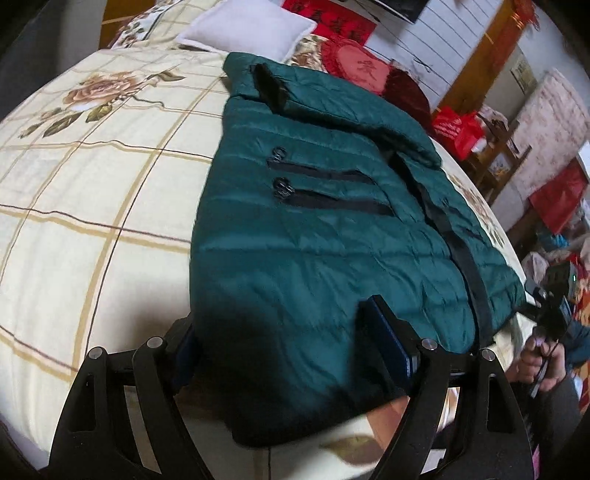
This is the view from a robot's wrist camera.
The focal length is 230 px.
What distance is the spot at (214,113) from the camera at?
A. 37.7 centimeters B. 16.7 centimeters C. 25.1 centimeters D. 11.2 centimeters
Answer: C
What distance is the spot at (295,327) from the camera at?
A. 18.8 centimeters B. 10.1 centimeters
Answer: B
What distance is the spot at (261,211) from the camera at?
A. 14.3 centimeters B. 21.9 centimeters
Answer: A
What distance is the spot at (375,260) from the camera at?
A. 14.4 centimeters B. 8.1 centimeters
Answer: A
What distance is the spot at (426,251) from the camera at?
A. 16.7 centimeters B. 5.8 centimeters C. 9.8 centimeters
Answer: A
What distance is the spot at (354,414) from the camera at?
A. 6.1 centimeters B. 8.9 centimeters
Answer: B
